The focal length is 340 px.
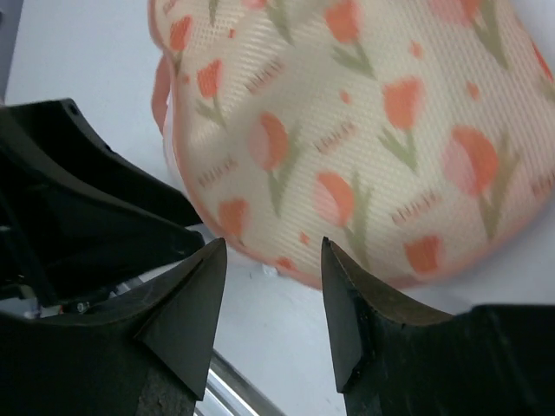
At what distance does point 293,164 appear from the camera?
18.6cm

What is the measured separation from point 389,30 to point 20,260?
0.210m

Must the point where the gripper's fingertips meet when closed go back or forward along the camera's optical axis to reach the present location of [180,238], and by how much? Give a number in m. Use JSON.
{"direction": "forward", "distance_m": 0.049}

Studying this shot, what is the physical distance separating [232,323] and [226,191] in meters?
0.133

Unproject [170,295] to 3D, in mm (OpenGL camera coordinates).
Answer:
(-28, -22, -87)

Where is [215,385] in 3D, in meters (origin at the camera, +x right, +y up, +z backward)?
(-0.055, -0.149, -0.287)

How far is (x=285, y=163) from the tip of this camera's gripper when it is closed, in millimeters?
58

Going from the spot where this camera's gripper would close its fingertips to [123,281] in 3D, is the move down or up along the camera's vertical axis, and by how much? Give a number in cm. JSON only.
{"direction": "down", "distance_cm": 2.3}

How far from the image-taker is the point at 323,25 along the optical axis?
0.166 m

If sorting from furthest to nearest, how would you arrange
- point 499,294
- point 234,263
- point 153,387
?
1. point 234,263
2. point 499,294
3. point 153,387

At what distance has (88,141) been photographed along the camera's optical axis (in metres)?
0.219

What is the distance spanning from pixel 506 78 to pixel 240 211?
0.142 m

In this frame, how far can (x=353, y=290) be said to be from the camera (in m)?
0.090

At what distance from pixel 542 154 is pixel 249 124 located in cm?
13.6

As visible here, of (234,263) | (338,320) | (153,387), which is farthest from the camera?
(234,263)

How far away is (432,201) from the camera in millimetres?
148

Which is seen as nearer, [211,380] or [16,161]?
[16,161]

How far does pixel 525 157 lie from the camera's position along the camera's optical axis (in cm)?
13.7

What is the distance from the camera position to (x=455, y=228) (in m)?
0.148

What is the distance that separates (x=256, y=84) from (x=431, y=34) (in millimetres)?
87

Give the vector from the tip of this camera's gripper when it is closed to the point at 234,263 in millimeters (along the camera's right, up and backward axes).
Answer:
(-33, -27, -130)

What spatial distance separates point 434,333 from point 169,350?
0.201 feet

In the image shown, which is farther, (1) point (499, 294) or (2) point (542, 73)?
(1) point (499, 294)

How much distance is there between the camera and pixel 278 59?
17.7 centimetres

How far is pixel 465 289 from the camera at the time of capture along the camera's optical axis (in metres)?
0.192

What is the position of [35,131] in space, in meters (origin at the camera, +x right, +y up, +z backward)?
(-0.145, 0.045, -0.201)

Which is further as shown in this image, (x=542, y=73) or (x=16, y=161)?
(x=16, y=161)
